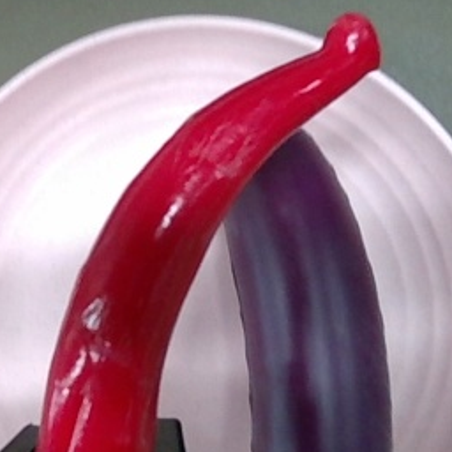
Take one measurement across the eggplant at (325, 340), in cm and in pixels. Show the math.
Physical span ≈ 3.8 cm
Endpoints: (247, 349), (384, 334)
Span in the image = sqrt((384 - 247)^2 + (349 - 334)^2) = 138 px
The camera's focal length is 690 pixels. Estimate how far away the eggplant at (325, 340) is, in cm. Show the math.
Distance = focal length * physical span / span in the image = 690 * 3.8 / 138 = 19.0 cm
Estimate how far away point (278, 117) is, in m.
0.138
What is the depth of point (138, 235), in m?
0.129
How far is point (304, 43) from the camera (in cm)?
21.1
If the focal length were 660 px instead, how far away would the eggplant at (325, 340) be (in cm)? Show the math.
Distance = focal length * physical span / span in the image = 660 * 3.8 / 138 = 18.2 cm
